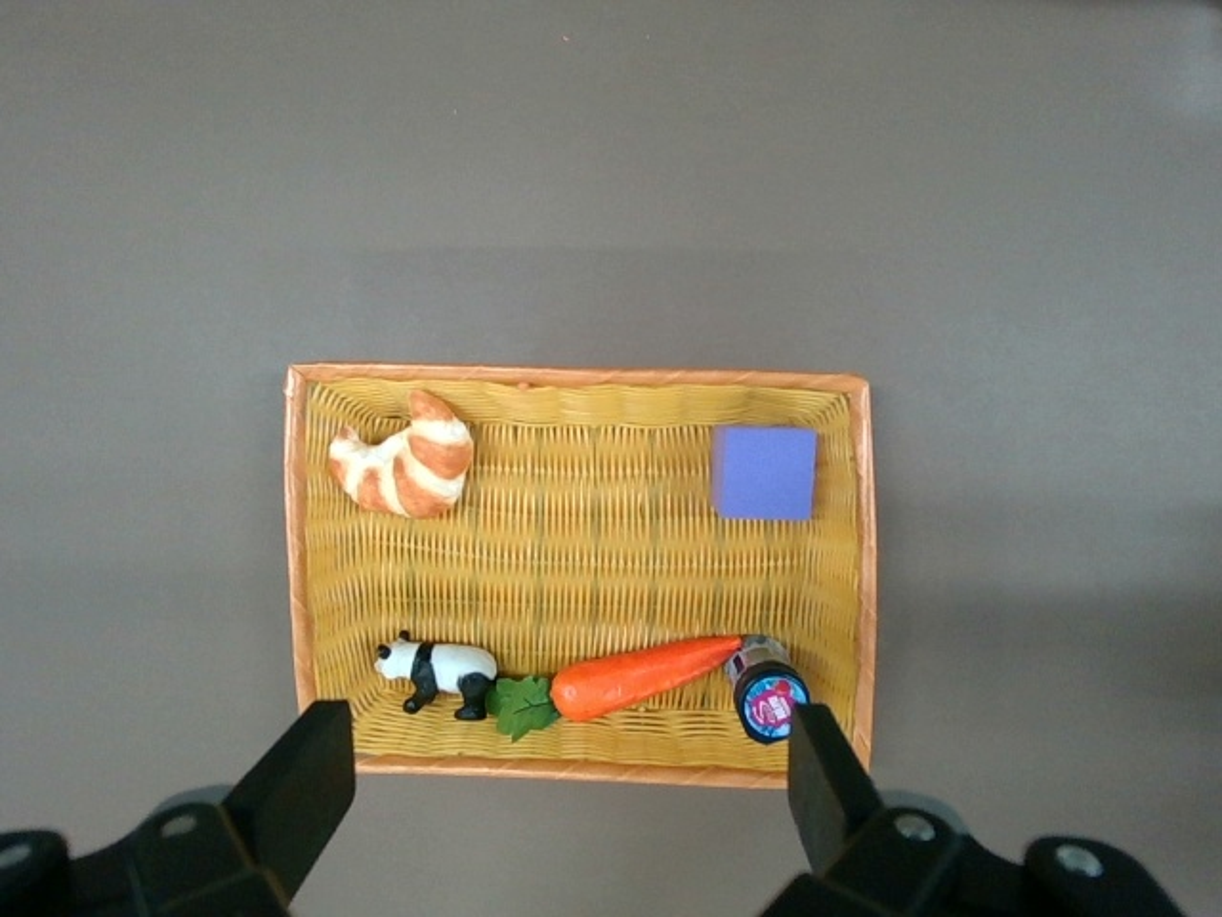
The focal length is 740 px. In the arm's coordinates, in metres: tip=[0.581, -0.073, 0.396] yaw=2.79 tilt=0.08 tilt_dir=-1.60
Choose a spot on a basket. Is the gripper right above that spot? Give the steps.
Basket: at (583, 545)
Spot straight below the gripper: (617, 540)
Offset right in the image ≈ -0.025 m
Offset up in the image ≈ -0.004 m
Image right, in the arm's axes = (cos(yaw), sin(yaw)) = (cos(2.79), sin(2.79)) = (-0.939, 0.344)
Image up, in the arm's axes = (-sin(yaw), cos(yaw)) = (-0.344, -0.939)
Move = offset right × image right + offset up × image up = -0.025 × (-0.939, 0.344) + (-0.004) × (-0.344, -0.939) = (0.025, -0.005) m
New position = tip + move = (0.581, -0.073) + (0.025, -0.005) = (0.606, -0.078) m
Distance to move = √(0.025² + (-0.005)²) = 0.025 m
Lined up (within 0.02 m)? 0.025 ≥ 0.02, so no
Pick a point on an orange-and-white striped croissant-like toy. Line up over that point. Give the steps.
Orange-and-white striped croissant-like toy: at (409, 476)
Spot straight below the gripper: (617, 540)
Offset right in the image ≈ -0.141 m
Offset up in the image ≈ 0.051 m
Image right, in the arm's axes = (cos(yaw), sin(yaw)) = (cos(2.79), sin(2.79)) = (-0.939, 0.344)
Image up, in the arm's axes = (-sin(yaw), cos(yaw)) = (-0.344, -0.939)
Move = offset right × image right + offset up × image up = -0.141 × (-0.939, 0.344) + 0.051 × (-0.344, -0.939) = (0.115, -0.096) m
New position = tip + move = (0.581, -0.073) + (0.115, -0.096) = (0.696, -0.169) m
Distance to move = √(0.115² + (-0.096)²) = 0.150 m
Already lined up (within 0.02 m)? 0.150 ≥ 0.02, so no
